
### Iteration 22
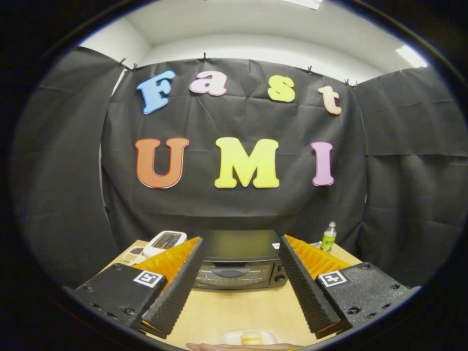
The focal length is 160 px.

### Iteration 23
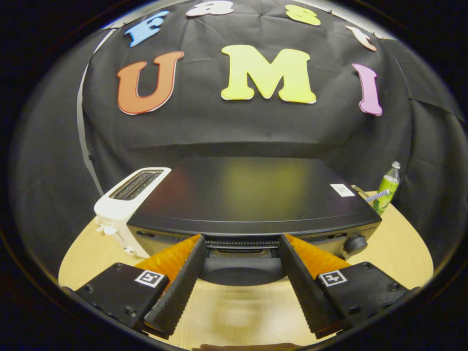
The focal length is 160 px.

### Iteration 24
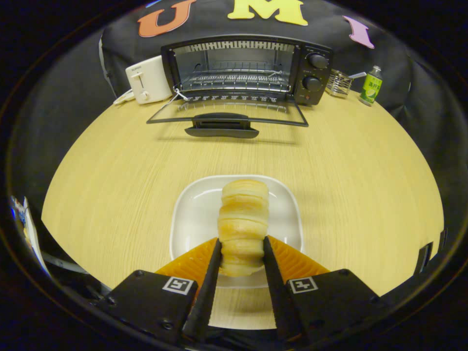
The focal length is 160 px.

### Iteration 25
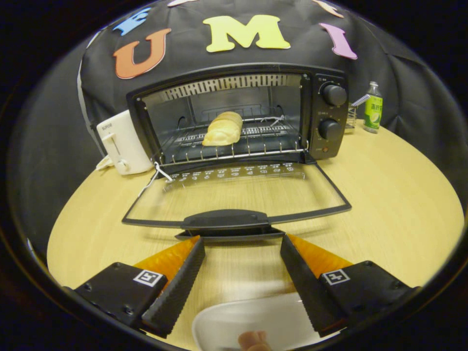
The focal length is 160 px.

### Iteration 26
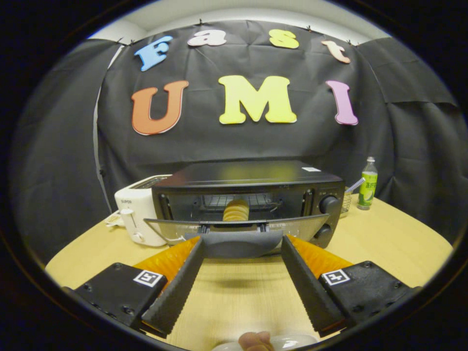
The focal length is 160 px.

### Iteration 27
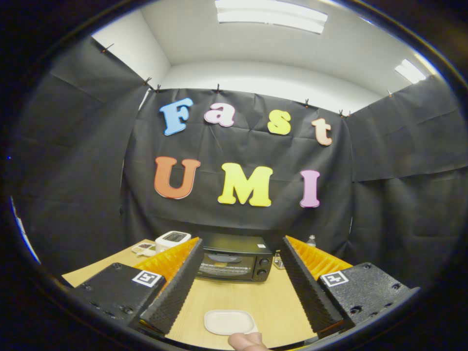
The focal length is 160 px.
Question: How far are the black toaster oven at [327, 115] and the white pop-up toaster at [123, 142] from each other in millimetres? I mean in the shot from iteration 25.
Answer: About 355 millimetres.

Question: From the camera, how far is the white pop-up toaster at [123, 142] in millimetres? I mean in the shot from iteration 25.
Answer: About 252 millimetres.

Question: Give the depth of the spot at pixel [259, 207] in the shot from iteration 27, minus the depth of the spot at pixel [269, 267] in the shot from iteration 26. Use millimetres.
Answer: 738 millimetres.

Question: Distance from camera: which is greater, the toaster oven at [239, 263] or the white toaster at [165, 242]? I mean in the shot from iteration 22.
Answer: The white toaster.

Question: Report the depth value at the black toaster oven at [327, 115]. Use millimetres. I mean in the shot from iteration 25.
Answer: About 184 millimetres.

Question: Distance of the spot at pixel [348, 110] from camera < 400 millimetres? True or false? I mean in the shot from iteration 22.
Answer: False.

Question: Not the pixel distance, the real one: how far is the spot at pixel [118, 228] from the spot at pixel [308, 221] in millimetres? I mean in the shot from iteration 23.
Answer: About 297 millimetres.

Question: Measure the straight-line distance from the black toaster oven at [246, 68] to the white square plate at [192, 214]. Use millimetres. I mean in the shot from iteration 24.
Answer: About 483 millimetres.

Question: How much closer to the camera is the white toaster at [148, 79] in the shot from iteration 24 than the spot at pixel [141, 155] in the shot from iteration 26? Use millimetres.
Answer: 377 millimetres.

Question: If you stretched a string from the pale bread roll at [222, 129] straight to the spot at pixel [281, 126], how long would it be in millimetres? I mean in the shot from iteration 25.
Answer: About 152 millimetres.

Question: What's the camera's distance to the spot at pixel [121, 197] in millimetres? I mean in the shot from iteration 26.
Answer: About 285 millimetres.

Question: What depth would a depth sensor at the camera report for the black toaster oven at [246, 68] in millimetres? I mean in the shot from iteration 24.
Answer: About 382 millimetres.

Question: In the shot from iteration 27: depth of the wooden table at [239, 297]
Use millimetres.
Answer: About 409 millimetres.

